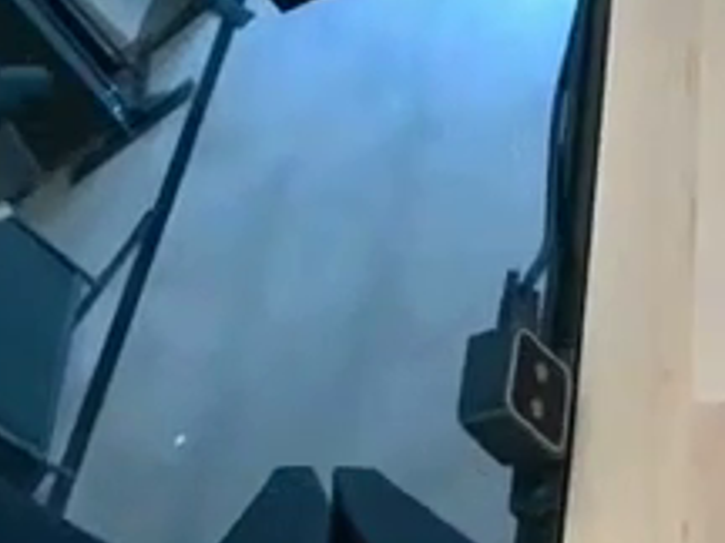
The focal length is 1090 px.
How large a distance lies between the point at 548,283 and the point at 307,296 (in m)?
1.506

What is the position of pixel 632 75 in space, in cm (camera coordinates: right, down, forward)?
(14.1, -10.4, 60.2)

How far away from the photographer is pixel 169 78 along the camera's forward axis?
2.979 m

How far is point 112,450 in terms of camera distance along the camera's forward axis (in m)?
2.100

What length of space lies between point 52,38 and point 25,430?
1131mm

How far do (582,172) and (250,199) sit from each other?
1.813 metres

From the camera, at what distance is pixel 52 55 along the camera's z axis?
2802 millimetres

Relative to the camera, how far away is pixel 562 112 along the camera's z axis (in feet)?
2.035

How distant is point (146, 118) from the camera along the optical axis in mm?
2919

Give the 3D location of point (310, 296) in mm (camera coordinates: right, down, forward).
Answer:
(-103, 48, 2033)

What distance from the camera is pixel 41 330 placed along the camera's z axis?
2.343 metres

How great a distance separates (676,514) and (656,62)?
0.265 meters

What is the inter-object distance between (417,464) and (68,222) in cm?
150.9

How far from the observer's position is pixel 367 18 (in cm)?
253.9

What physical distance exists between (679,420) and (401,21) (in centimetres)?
207.0

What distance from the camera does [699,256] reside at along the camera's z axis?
506 mm

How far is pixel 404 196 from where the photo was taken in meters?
2.056

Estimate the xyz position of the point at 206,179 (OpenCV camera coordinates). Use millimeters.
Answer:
(-369, -214, 2526)
